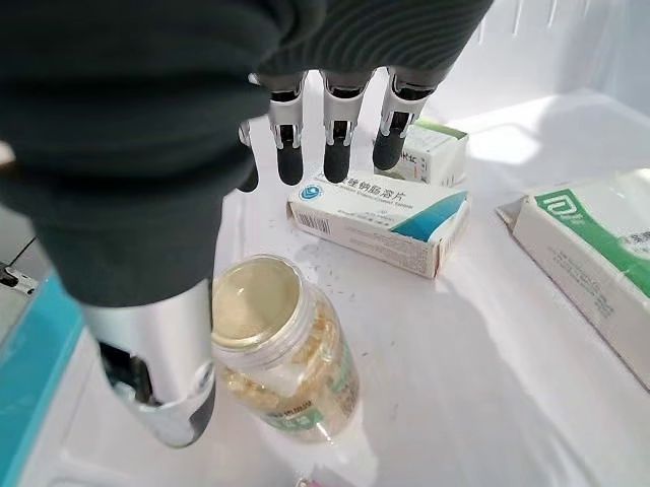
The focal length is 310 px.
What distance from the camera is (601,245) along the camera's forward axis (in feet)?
0.527

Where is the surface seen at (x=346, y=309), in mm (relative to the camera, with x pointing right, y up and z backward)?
(16, -41, -198)

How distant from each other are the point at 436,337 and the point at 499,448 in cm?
5.4

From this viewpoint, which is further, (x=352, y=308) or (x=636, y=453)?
(x=352, y=308)

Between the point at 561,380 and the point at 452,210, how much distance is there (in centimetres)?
10.4

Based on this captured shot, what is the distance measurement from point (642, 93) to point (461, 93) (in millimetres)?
151

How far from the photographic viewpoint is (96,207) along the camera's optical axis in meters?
0.046

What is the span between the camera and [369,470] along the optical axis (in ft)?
0.468

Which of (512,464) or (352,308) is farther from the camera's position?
(352,308)

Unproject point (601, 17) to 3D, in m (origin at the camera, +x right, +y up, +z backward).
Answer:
(0.242, 0.197, -0.264)

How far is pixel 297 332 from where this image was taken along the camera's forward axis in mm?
107

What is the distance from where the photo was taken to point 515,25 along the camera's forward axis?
268 millimetres

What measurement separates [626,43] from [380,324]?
337 millimetres

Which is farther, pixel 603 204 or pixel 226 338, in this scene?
pixel 603 204

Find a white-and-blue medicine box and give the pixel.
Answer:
[378, 219]

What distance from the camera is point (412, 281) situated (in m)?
0.202

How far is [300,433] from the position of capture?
13.8cm

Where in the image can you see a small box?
[432,150]

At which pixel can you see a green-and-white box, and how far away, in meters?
(599,254), 0.156 meters

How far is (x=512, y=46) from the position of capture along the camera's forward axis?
276mm
